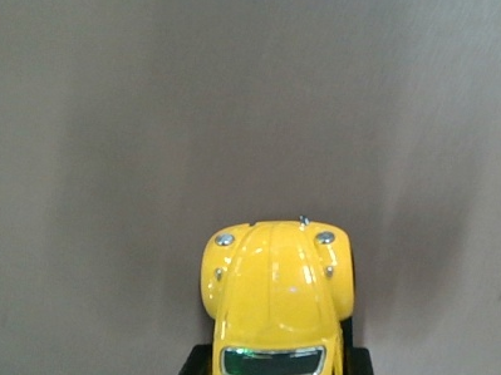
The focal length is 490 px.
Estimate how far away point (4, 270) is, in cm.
16.3
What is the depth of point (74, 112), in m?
0.160
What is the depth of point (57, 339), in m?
0.164
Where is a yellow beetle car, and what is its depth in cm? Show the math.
Position in the image: (278, 277)
Edges: (212, 356), (343, 356)
Size in the image = 343 − 212 = 131 px
True size ≈ 3.6 cm
Depth = focal length × true size ÷ size in the image = 490 × 3.6 ÷ 131 = 13.5 cm
